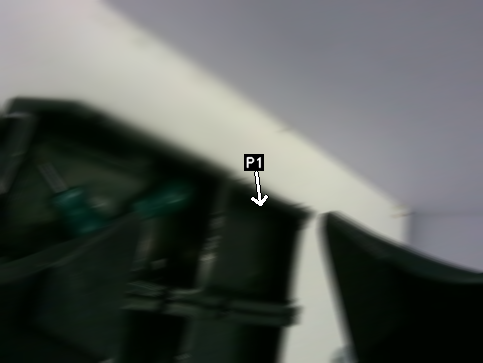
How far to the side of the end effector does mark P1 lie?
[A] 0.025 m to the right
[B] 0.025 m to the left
A
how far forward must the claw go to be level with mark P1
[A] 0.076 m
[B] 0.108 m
B
